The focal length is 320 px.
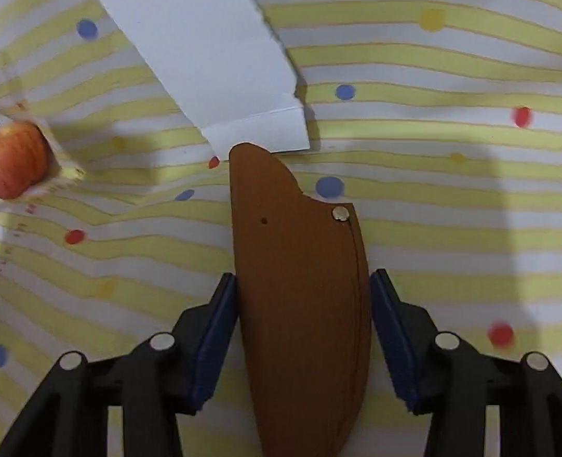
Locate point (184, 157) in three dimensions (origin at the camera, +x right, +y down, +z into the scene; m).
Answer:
(-0.069, -0.050, 0.217)

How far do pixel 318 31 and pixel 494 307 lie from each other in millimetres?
158

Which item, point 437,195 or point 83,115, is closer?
point 437,195

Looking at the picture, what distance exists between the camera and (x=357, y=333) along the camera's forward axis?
0.11 meters

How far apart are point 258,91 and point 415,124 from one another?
0.324 ft

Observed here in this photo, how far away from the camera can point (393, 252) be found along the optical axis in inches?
5.51

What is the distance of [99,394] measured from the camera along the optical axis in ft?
0.23

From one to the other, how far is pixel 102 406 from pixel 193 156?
0.581ft

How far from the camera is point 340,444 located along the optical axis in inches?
3.63

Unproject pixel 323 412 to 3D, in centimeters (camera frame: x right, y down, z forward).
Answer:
(1.4, 6.4, 9.8)

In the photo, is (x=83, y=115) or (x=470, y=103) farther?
(x=83, y=115)

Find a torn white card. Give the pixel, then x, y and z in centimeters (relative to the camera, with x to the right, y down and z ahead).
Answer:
[198,35], at (-4.4, -9.9, 14.0)

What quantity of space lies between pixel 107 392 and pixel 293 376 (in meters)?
0.06

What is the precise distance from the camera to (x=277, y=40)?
5.74 inches

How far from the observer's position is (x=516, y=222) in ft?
0.44

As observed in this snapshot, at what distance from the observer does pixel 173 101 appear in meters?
0.19

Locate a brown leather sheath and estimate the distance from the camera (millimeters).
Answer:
(297, 227), 128 millimeters

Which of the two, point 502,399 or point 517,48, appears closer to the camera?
point 502,399

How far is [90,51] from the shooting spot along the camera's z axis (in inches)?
6.16
